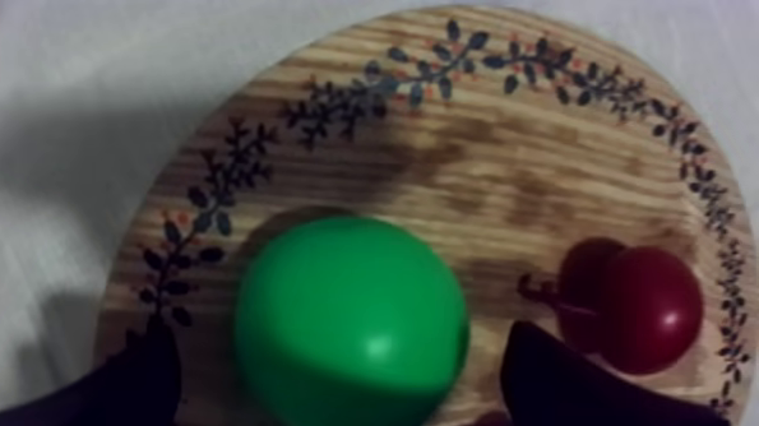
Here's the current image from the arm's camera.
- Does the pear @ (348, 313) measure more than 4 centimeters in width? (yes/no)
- yes
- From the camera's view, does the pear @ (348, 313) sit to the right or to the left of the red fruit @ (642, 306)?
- left
